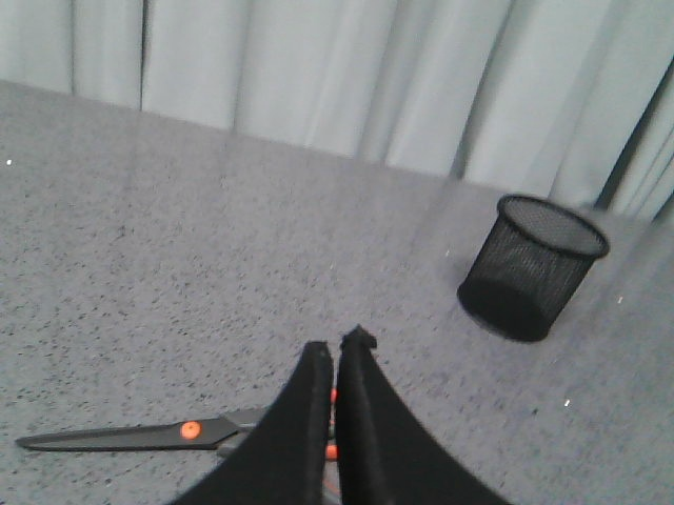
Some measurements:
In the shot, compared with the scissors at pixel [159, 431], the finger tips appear higher.
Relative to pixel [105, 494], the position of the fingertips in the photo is higher.
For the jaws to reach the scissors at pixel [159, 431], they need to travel 4 inches to the left, 5 inches down and 5 inches forward.
